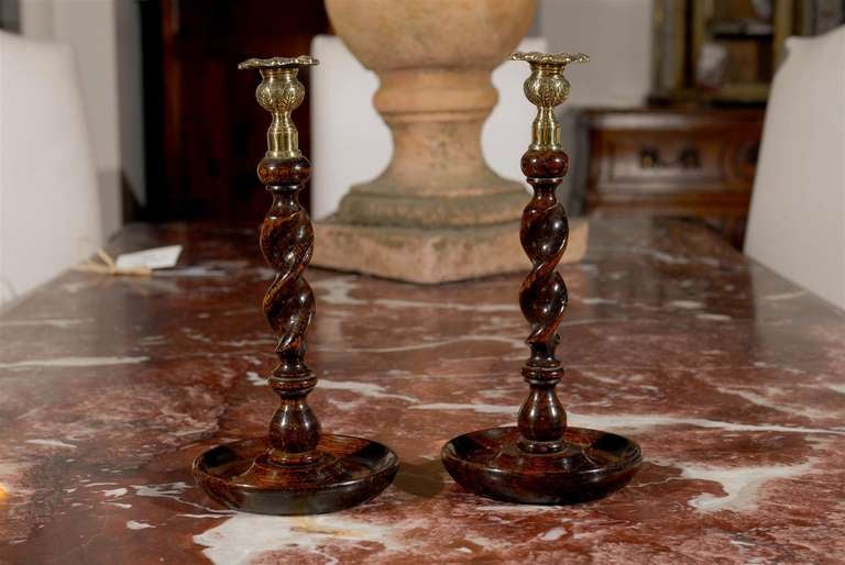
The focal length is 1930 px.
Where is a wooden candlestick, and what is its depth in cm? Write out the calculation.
Pixel: (289, 313)
Edges: (280, 59), (296, 511)
Apparent size = √((296 − 280)² + (511 − 59)²) = 452 px
True size ≈ 28.6 cm
Depth = focal length × true size / apparent size = 1930 × 28.6 / 452 = 122.1 cm
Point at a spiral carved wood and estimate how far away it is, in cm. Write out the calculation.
Pixel: (289, 308)
Edges: (283, 161), (294, 462)
Apparent size = √((294 − 283)² + (462 − 161)²) = 301 px
True size ≈ 19.1 cm
Depth = focal length × true size / apparent size = 1930 × 19.1 / 301 = 122.5 cm
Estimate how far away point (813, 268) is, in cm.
250.9
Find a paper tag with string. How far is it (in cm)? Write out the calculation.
Pixel: (150, 258)
Edges: (114, 263), (180, 253)
Apparent size = √((180 − 114)² + (263 − 253)²) = 67 px
True size ≈ 8.2 cm
Depth = focal length × true size / apparent size = 1930 × 8.2 / 67 = 236.2 cm
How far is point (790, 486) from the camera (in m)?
1.28
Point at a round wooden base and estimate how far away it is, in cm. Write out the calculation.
Pixel: (299, 483)
Edges: (196, 478), (396, 469)
Apparent size = √((396 − 196)² + (478 − 469)²) = 200 px
True size ≈ 12.7 cm
Depth = focal length × true size / apparent size = 1930 × 12.7 / 200 = 122.6 cm
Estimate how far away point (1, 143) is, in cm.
269.8
